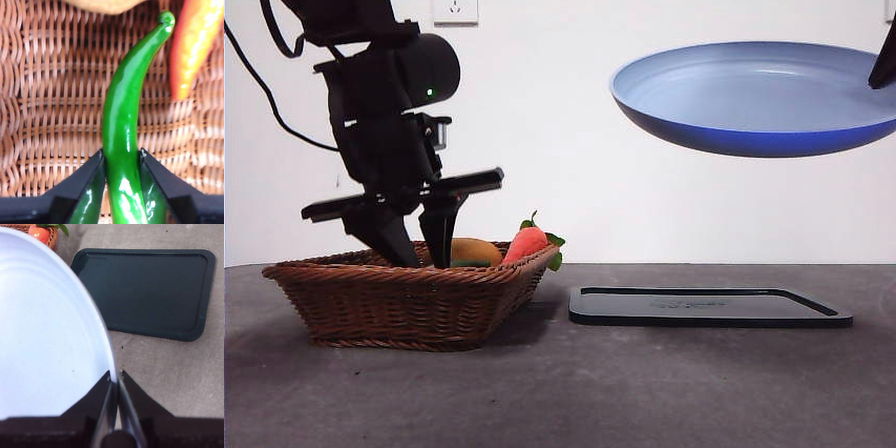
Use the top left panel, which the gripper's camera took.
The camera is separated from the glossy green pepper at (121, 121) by 112 mm.
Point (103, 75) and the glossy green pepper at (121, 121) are 58 mm apart.
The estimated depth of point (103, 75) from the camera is 160 mm.
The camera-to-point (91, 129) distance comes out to 160 mm.
